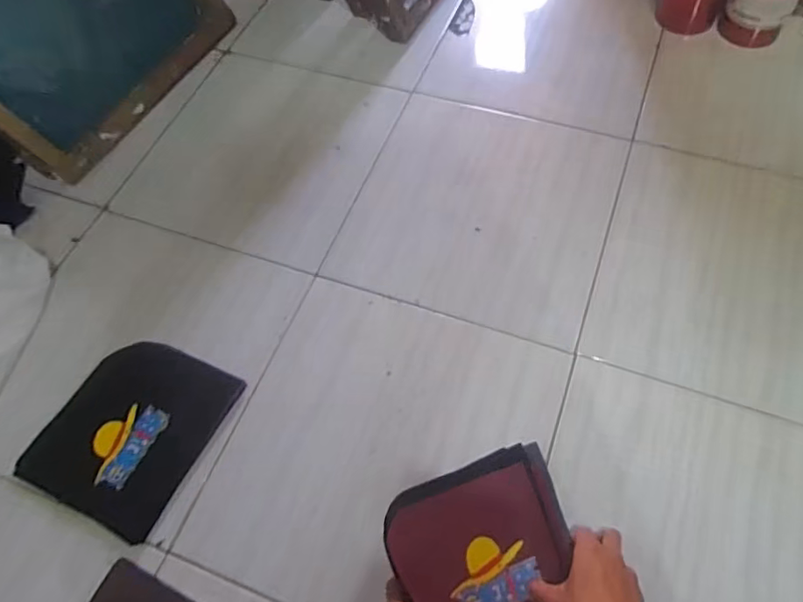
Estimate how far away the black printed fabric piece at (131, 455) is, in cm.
70.8
